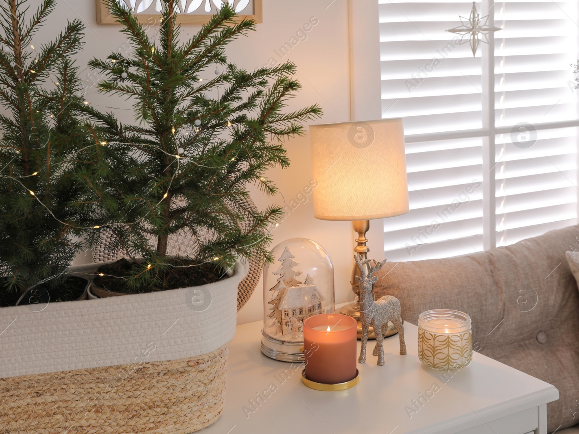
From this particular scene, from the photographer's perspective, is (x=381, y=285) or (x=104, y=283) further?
(x=381, y=285)

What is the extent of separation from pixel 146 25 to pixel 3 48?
1.19 ft

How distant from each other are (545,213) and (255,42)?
117cm

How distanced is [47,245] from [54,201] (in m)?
0.06

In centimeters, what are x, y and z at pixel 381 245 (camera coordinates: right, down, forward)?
(26, 8, 145)

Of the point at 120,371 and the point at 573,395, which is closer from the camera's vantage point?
the point at 120,371

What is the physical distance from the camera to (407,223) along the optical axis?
151 centimetres

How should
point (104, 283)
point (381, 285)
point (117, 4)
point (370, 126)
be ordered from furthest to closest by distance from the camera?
point (381, 285)
point (370, 126)
point (104, 283)
point (117, 4)

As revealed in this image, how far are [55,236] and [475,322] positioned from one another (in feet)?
3.49

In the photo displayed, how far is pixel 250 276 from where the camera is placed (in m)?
1.23

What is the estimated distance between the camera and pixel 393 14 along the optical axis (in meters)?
1.41

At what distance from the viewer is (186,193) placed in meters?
0.72

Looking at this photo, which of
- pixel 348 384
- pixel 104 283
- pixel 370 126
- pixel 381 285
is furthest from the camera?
pixel 381 285

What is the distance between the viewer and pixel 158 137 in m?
0.71

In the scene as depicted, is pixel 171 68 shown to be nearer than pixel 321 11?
Yes

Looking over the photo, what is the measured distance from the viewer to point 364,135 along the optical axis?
111 cm

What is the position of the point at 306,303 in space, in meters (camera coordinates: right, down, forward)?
(0.04, 0.18, 1.07)

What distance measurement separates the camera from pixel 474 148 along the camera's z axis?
1601 millimetres

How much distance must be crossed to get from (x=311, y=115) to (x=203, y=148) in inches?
23.3

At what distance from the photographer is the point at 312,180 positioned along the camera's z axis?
4.13 feet

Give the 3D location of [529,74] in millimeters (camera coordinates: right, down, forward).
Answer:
(780, -465, 1688)

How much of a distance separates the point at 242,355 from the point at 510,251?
83 cm

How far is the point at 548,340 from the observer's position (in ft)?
4.72
